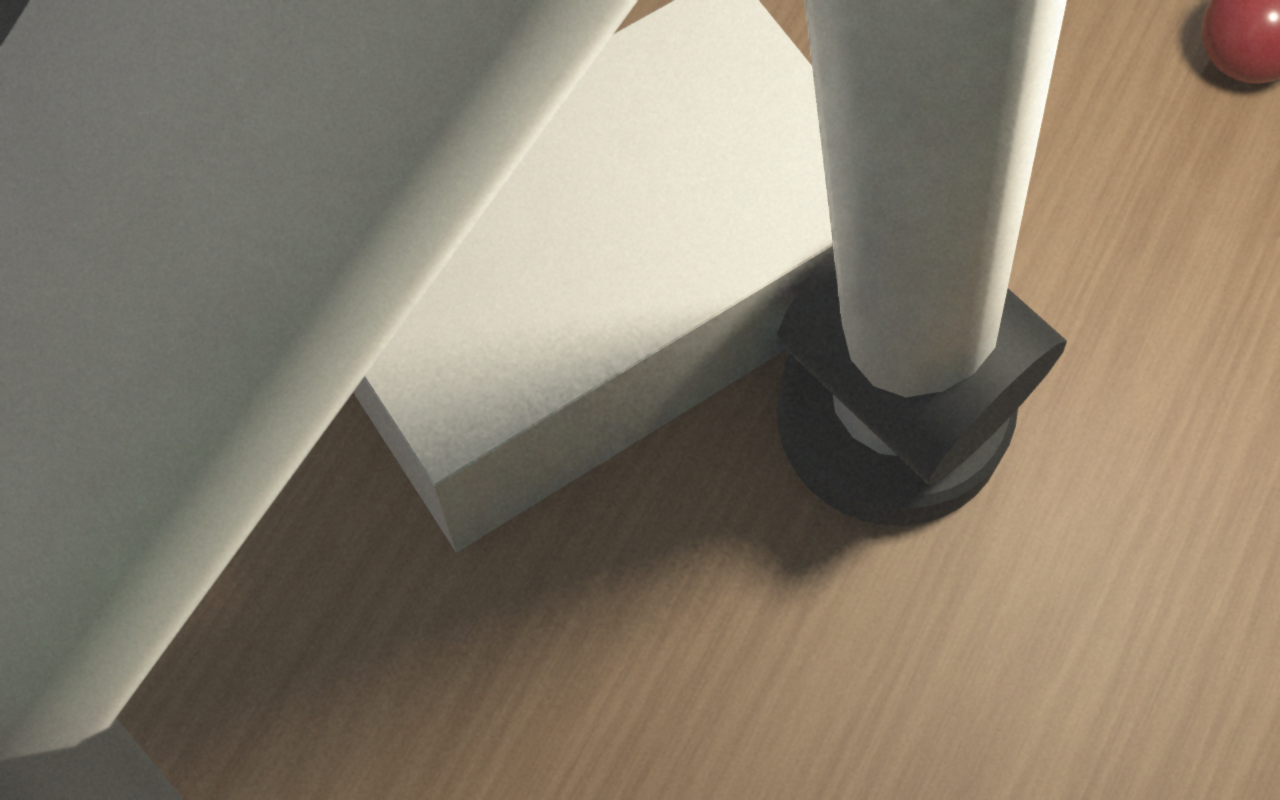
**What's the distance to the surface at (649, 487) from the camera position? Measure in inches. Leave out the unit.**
31.9

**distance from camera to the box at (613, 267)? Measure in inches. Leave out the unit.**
29.4

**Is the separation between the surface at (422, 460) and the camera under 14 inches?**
No

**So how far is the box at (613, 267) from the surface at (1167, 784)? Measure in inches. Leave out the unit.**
13.2

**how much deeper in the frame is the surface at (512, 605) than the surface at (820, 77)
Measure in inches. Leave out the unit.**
13.6

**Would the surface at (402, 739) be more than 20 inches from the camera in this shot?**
Yes

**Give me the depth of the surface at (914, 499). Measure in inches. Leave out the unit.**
30.5

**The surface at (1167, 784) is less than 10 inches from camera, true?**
No

